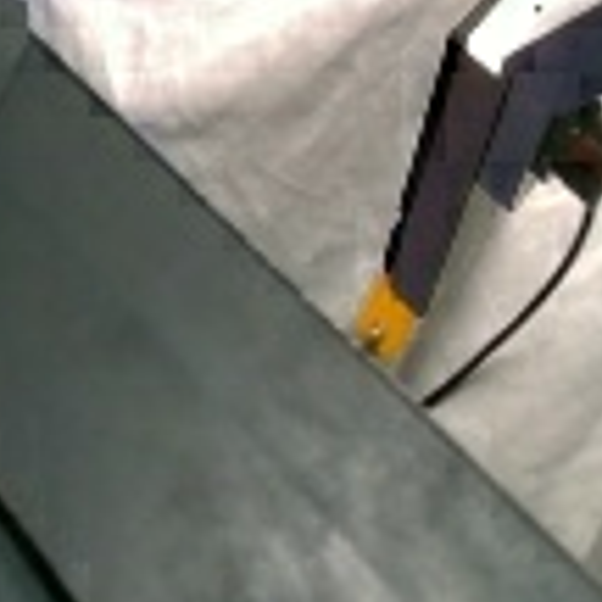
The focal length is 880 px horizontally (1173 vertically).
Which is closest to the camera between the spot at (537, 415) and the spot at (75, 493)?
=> The spot at (75, 493)
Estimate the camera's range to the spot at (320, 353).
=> Around 0.529 m
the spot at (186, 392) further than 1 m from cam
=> No
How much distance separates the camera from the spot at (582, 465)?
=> Around 0.585 m
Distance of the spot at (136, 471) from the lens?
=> Around 0.474 m
